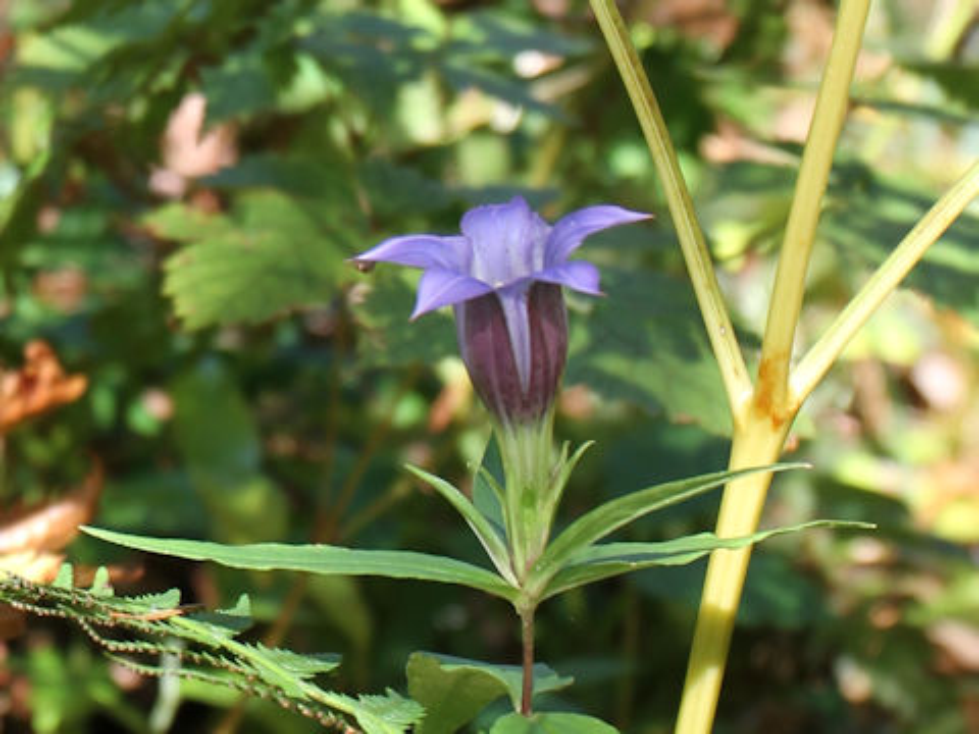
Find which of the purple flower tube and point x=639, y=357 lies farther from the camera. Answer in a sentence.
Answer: Between the purple flower tube and point x=639, y=357, the more distant from the lens is point x=639, y=357.
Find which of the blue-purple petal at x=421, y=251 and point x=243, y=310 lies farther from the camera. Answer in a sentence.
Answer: Between the blue-purple petal at x=421, y=251 and point x=243, y=310, the more distant from the lens is point x=243, y=310.
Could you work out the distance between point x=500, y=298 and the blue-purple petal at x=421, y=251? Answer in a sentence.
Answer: The estimated distance from the blue-purple petal at x=421, y=251 to point x=500, y=298 is 1.9 centimetres.
